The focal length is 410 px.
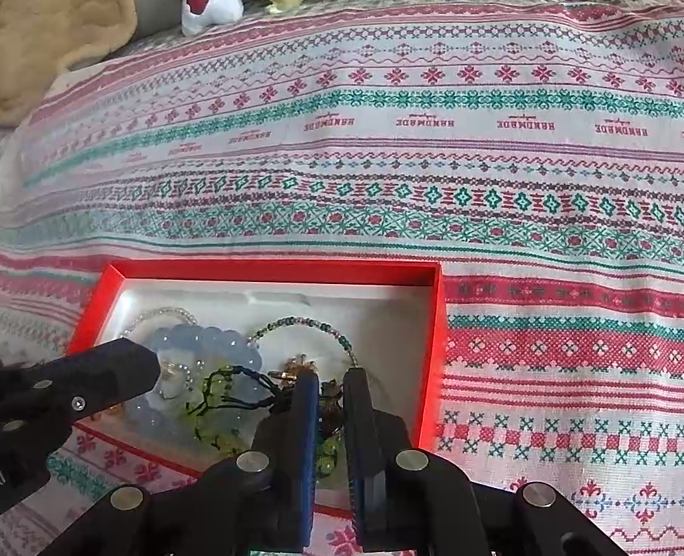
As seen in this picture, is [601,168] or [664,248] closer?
[664,248]

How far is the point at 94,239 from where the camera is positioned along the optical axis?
0.926ft

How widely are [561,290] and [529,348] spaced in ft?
0.106

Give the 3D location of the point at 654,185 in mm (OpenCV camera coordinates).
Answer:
(197, -58, 199)

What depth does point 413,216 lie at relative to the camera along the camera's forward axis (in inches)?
8.75

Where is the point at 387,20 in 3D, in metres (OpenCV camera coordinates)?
(0.043, -0.232, 0.316)

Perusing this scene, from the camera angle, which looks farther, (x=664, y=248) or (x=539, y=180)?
(x=539, y=180)

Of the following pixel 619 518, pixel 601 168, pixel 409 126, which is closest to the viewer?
pixel 619 518

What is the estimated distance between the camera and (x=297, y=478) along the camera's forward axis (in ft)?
0.244

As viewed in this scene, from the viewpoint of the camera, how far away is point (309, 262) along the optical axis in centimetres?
16.6

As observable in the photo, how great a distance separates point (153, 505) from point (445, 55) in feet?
1.093

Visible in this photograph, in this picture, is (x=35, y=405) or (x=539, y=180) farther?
(x=539, y=180)

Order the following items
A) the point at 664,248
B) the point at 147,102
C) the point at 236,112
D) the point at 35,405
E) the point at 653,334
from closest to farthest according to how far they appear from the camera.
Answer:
the point at 35,405, the point at 653,334, the point at 664,248, the point at 236,112, the point at 147,102

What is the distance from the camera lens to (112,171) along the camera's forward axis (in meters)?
0.356

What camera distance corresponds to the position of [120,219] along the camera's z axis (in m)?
0.288

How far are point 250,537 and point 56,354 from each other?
0.805 feet

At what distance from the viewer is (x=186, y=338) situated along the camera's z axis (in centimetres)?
17.8

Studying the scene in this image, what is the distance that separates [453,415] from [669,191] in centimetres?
19.5

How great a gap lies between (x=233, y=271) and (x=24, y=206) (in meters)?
0.397

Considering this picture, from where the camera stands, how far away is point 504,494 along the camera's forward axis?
0.240 feet

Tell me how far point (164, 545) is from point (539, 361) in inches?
6.31

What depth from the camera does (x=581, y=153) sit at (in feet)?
0.743

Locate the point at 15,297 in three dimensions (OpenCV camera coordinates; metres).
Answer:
(-0.294, 0.017, 0.285)
